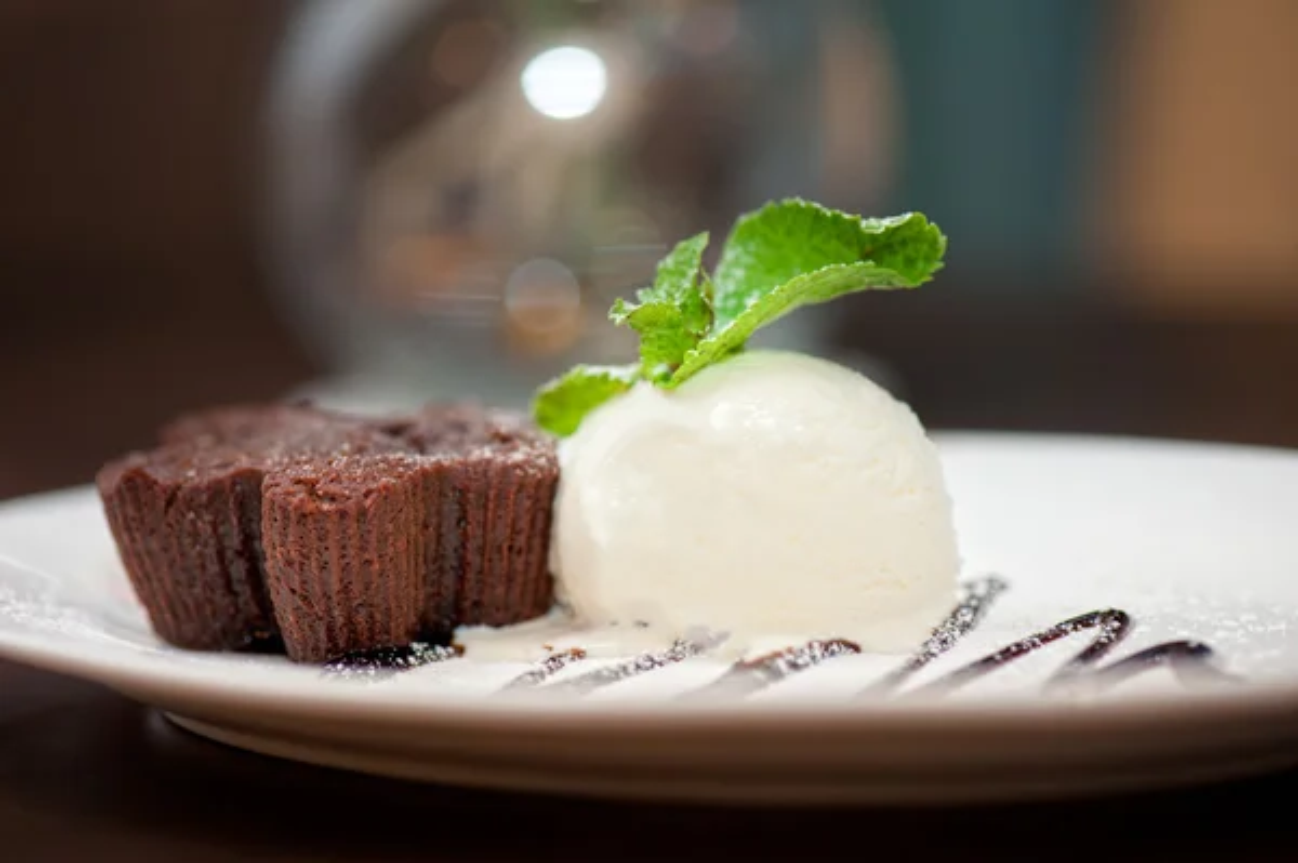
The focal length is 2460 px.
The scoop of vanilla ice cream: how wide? 2.2 in
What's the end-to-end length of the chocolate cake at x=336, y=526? 2.5 in
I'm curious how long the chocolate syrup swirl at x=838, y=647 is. 4.7 in
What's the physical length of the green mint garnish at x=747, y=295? 2.5 in
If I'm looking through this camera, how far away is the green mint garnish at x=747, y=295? 14.9 in
